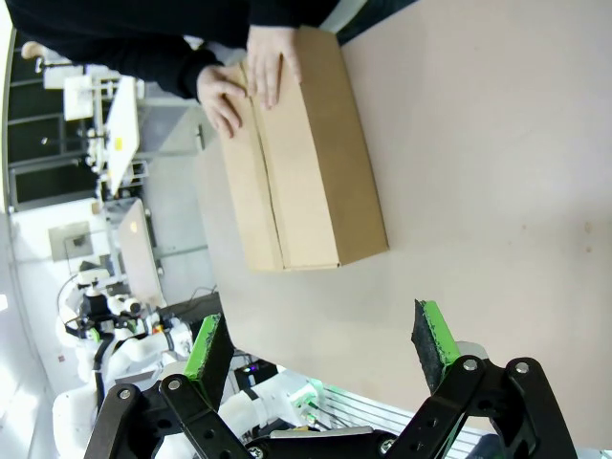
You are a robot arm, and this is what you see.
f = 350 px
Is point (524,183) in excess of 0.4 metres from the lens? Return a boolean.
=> false
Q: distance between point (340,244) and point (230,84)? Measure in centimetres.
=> 29.6 centimetres
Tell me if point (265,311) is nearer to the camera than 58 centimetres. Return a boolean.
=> false
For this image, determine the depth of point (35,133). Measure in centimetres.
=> 376.5 centimetres
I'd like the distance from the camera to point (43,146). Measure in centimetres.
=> 386.4 centimetres
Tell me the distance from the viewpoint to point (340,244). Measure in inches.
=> 17.0 inches
